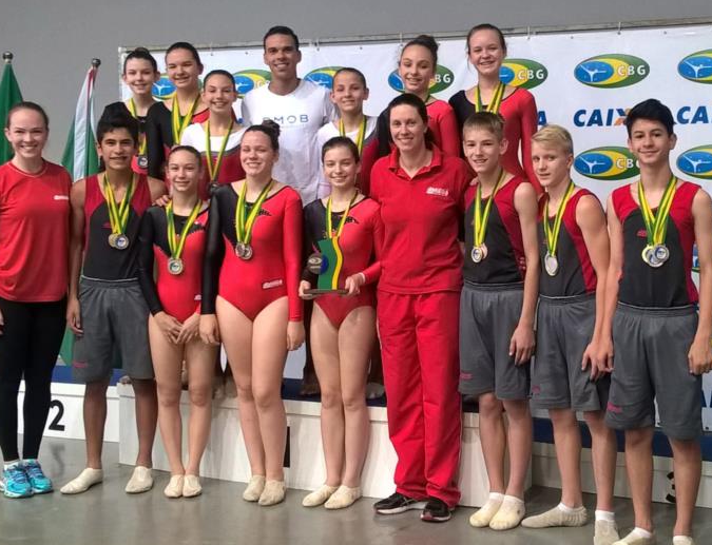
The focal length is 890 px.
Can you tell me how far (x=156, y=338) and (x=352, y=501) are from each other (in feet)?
3.57

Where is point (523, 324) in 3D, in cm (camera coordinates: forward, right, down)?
(333, 63, 19)

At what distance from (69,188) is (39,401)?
955 millimetres

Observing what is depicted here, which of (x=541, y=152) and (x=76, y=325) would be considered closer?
(x=541, y=152)

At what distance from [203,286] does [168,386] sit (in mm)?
489

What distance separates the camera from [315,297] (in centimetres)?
372

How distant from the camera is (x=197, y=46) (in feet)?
18.6

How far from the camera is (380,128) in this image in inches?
153

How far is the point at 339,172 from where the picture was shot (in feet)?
11.8

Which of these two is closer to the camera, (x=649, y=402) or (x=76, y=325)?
(x=649, y=402)

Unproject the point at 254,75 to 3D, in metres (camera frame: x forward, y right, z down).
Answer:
(5.62, -0.64, -1.24)

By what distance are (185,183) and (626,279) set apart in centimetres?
183

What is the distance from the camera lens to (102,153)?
151 inches

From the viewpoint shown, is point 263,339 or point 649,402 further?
point 263,339

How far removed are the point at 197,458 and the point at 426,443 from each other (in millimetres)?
1064

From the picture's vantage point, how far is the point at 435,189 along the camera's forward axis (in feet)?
11.6

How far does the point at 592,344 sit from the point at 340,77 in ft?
5.15

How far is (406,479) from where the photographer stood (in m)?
3.66

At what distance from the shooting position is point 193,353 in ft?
12.6

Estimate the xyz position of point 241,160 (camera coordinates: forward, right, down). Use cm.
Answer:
(384, -50, -48)

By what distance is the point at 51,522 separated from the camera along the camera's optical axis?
3572 millimetres
